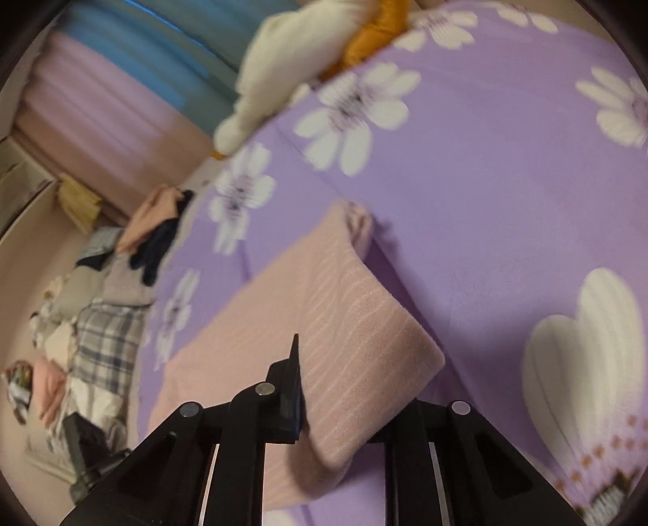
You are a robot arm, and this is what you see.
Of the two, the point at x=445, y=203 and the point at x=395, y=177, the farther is the point at x=395, y=177.
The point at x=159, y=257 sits 68 centimeters from the camera.
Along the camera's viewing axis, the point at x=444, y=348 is 13 centimeters out.
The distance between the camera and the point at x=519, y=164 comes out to 14 centimeters.
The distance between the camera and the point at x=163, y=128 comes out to 98 centimeters.
